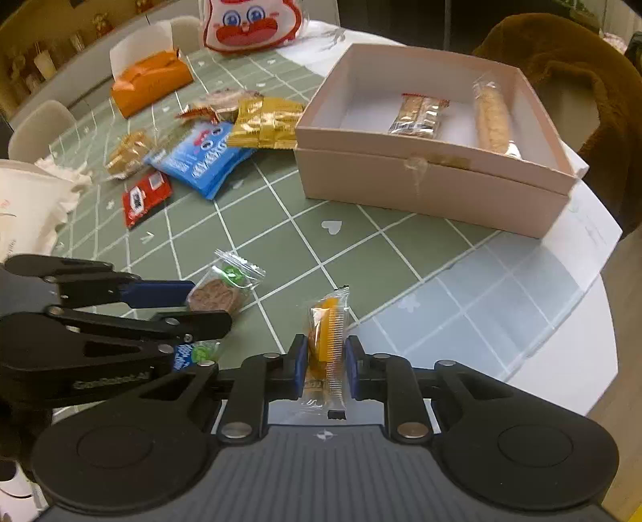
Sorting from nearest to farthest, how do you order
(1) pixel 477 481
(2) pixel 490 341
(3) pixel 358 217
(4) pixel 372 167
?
(1) pixel 477 481 → (2) pixel 490 341 → (4) pixel 372 167 → (3) pixel 358 217

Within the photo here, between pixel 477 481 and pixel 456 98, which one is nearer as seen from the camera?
pixel 477 481

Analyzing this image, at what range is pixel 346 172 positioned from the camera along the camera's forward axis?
0.201m

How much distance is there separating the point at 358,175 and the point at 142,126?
40.8 centimetres

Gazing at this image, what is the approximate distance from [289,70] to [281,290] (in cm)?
37.7

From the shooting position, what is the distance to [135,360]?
0.319ft

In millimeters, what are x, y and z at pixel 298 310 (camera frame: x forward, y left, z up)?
(193, 17, -26)

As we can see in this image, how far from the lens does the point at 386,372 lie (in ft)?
0.284

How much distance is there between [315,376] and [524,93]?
1.050 feet

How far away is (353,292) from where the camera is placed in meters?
0.194

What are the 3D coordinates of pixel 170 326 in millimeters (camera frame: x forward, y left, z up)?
(136, 78, -28)

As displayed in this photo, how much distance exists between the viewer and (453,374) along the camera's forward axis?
0.080 metres

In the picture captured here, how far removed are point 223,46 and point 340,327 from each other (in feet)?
1.972

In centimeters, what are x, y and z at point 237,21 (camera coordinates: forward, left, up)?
(40.1, 16.3, 46.9)

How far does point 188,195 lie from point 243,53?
1.343 ft

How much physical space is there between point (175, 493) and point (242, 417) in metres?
0.027

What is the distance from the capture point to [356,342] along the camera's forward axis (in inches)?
4.67

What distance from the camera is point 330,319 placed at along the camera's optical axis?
0.133 m

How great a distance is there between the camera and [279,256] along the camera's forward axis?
0.706ft

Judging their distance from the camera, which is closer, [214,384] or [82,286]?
[214,384]

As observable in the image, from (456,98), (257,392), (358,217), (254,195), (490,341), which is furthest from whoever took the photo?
(456,98)

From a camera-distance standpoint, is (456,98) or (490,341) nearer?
(490,341)

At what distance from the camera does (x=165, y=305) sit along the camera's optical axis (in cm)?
18.1
